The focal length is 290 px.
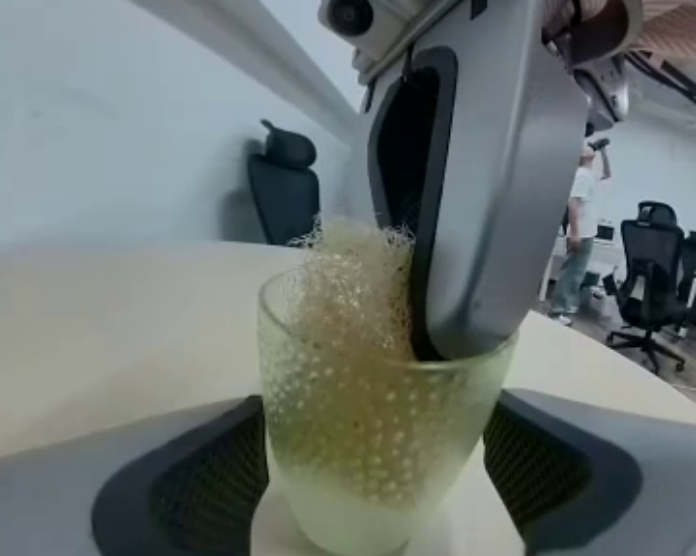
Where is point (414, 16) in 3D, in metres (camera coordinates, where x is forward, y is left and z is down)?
(0.093, -0.026, -0.109)

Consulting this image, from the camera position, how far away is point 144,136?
2.040 feet

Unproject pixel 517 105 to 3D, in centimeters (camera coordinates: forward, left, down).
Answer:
(6.0, -4.3, -4.4)

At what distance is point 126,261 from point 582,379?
0.63 metres

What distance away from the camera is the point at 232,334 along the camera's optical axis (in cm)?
26.3

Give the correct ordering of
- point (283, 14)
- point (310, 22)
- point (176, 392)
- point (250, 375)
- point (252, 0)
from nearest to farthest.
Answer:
point (176, 392), point (250, 375), point (252, 0), point (283, 14), point (310, 22)

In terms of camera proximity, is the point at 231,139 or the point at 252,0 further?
the point at 231,139

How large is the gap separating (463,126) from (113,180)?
2.611 feet

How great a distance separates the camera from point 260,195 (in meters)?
0.92

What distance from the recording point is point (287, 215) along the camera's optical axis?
1067mm

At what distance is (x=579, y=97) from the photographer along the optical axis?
65 millimetres

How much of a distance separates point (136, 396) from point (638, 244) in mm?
2344

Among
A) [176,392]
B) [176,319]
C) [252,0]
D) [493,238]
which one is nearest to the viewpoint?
[493,238]

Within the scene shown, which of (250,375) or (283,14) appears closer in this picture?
(250,375)

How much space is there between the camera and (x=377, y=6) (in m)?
0.10

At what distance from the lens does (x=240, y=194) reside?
107.3 centimetres

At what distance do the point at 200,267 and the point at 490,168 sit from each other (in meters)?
0.48

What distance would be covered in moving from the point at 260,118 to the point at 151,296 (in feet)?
3.26

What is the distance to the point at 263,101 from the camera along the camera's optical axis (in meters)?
1.04

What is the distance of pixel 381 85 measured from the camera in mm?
115

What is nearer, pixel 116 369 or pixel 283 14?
pixel 116 369

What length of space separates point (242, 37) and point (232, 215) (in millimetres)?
648

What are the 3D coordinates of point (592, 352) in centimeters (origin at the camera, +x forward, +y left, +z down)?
(25.7, -26.6, 8.9)
